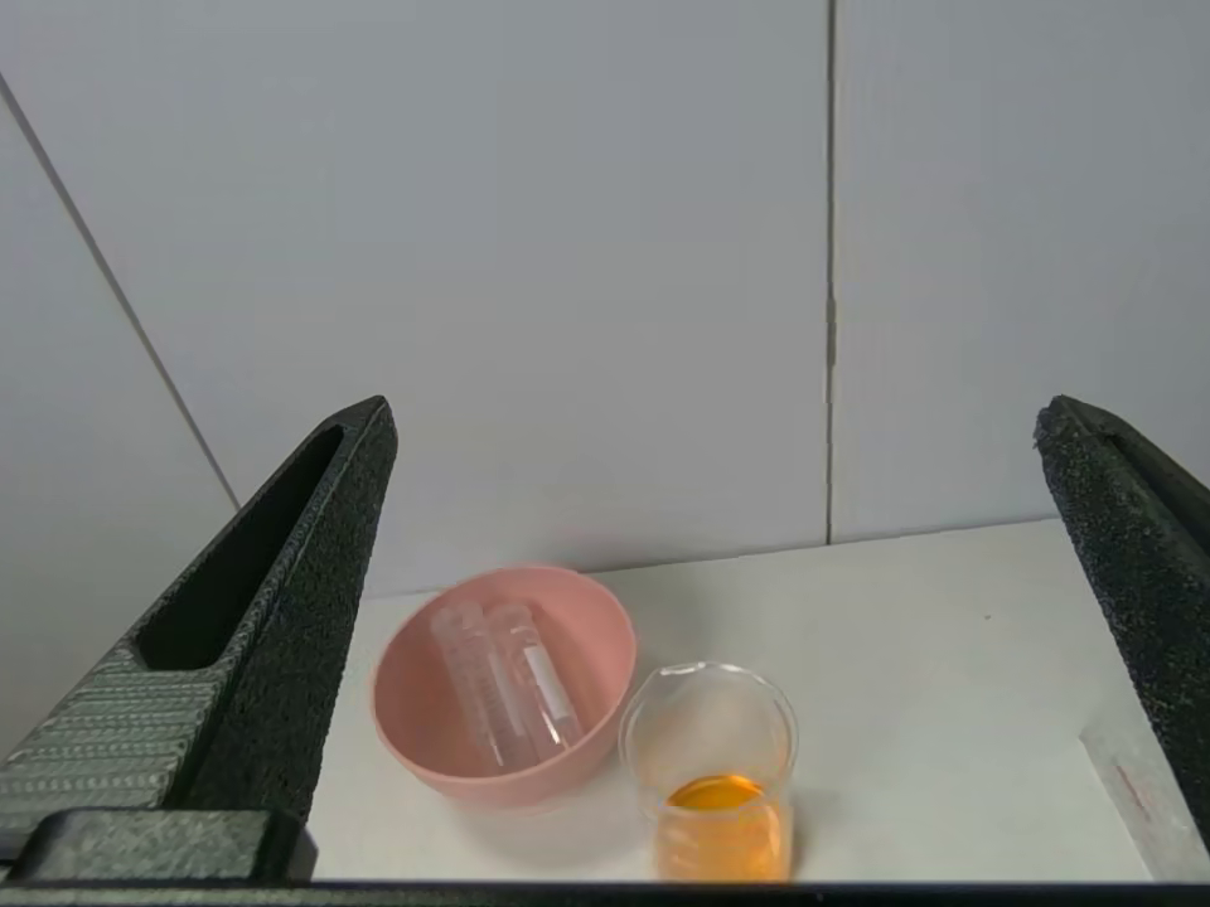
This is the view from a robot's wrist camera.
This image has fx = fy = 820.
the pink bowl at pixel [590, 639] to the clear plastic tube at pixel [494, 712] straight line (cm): 7.4
